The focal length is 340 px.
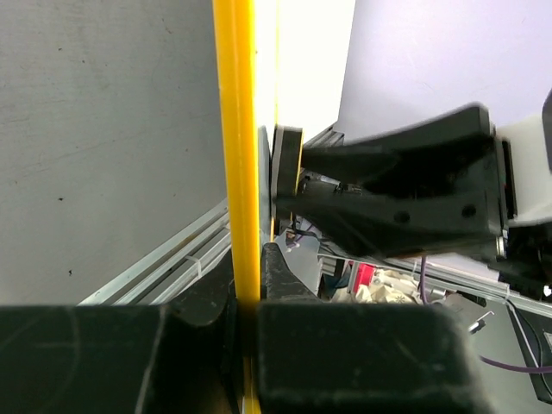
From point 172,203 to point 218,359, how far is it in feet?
0.744

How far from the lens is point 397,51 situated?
27.17 inches

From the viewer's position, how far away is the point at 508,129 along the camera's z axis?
0.636ft

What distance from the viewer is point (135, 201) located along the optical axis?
0.236m

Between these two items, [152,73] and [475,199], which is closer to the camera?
[475,199]

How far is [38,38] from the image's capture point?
0.499 ft

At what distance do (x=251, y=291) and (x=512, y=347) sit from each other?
100.4 centimetres

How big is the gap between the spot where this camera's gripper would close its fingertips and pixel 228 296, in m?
0.064

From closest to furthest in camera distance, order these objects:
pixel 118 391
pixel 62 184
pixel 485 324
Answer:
pixel 118 391 → pixel 62 184 → pixel 485 324

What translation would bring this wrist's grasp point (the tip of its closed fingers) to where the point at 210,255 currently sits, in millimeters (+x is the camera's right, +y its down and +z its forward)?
(-58, 31, 209)

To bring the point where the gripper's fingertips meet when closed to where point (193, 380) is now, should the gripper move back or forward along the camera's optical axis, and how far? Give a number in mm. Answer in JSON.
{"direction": "back", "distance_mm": 95}

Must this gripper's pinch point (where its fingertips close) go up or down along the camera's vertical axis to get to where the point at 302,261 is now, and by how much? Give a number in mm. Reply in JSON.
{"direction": "down", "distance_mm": 100}

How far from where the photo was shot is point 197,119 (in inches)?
10.97

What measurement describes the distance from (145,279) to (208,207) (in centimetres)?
9.3

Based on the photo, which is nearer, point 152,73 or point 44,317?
point 44,317

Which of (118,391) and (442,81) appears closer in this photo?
(118,391)

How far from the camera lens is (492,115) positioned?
2.211 feet

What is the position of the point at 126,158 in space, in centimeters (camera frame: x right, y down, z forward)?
(-9.3, -3.4, 21.8)

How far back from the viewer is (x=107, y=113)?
19.6 centimetres

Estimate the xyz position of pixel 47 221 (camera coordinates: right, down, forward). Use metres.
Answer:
(-0.118, 0.006, 0.178)

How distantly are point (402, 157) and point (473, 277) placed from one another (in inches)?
29.66

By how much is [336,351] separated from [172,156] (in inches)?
9.85

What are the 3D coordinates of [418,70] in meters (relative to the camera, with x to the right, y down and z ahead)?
(0.307, -0.289, 0.692)

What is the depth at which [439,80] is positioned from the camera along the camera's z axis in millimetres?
686

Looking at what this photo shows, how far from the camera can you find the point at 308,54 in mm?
478

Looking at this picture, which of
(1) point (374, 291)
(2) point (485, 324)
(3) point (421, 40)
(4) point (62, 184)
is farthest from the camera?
(1) point (374, 291)

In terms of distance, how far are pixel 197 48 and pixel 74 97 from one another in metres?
0.113
